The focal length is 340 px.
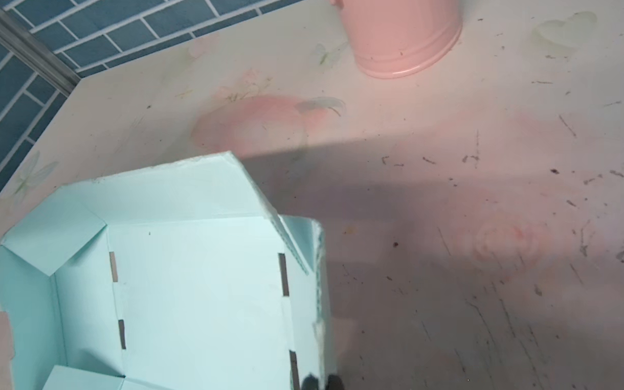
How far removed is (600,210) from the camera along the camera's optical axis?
0.568 ft

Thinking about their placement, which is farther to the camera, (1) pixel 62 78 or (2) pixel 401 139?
(1) pixel 62 78

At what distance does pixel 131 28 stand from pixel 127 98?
12.4 cm

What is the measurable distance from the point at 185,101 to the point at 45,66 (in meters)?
0.416

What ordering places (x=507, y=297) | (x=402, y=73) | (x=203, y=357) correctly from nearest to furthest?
(x=507, y=297), (x=203, y=357), (x=402, y=73)

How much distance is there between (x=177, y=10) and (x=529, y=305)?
21.67 inches

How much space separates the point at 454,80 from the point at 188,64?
1.212 ft

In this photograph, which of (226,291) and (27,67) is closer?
(226,291)

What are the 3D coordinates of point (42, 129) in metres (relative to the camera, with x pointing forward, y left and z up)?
(0.657, 0.504, 0.115)

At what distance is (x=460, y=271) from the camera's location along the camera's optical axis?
188 millimetres

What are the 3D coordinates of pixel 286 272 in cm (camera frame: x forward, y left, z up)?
(16.3, 1.2, -3.5)

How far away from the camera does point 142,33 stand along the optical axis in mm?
563

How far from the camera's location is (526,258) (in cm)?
17.7

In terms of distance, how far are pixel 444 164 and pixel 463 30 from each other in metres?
0.128

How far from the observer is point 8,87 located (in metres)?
0.615

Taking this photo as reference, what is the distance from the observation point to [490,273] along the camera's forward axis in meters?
0.180

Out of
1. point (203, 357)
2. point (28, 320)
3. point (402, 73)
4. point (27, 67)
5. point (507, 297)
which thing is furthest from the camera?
point (27, 67)

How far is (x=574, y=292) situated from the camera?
16.1 centimetres

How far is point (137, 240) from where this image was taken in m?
0.210

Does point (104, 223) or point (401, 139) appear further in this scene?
point (401, 139)

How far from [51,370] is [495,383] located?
0.257 m

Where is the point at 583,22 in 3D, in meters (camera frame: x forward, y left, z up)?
(0.237, -0.188, 0.112)

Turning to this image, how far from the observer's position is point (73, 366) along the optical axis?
235 mm
